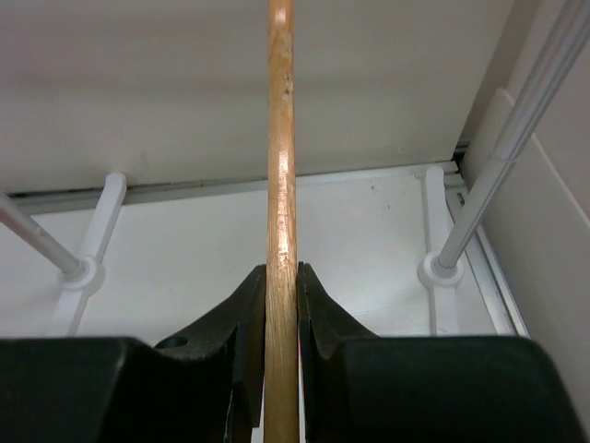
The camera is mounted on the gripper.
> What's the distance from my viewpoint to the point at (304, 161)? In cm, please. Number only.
63.5
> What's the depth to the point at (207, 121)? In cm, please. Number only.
54.8
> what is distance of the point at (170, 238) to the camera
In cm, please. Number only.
58.4
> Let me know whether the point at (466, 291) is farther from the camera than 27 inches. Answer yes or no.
no
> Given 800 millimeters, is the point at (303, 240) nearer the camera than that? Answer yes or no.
yes
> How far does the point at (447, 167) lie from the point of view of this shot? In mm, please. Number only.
643
